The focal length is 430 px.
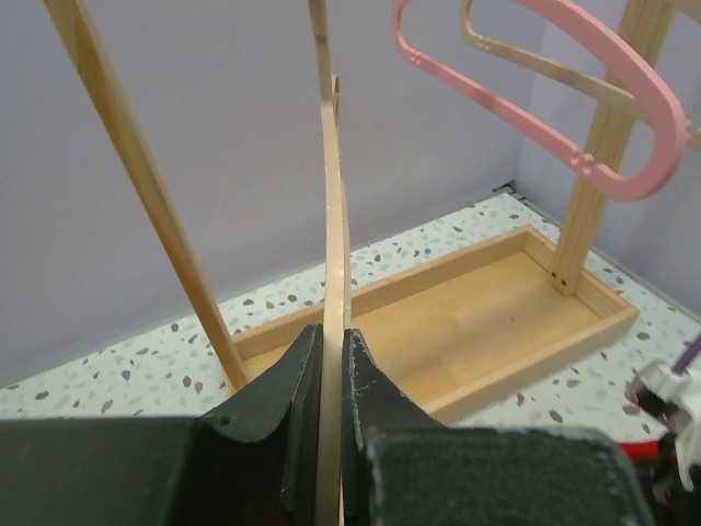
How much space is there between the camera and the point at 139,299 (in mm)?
718

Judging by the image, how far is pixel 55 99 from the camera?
0.51 metres

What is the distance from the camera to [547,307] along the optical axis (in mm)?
681

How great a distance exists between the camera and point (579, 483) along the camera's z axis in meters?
0.03

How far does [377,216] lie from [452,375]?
36.9cm

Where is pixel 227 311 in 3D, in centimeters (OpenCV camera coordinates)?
(-22.5, 7.8, 73.6)

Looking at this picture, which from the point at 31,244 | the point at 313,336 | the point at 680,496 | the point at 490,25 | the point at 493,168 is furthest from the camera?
the point at 493,168

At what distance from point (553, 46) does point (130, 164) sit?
2.530ft

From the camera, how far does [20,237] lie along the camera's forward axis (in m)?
0.58

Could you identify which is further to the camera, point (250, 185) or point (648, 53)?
point (250, 185)

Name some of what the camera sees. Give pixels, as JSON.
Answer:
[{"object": "hanger", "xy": [333, 219]}]

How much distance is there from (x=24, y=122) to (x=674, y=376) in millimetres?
704

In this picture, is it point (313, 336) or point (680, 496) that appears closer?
point (313, 336)

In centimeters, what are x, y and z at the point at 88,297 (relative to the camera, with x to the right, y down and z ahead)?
(-43.0, 4.9, 67.5)

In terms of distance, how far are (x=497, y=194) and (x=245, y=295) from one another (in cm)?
58.1

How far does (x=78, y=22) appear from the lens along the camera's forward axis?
0.792ft

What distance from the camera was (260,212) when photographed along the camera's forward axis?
72.7 centimetres

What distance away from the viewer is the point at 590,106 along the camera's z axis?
73.9cm
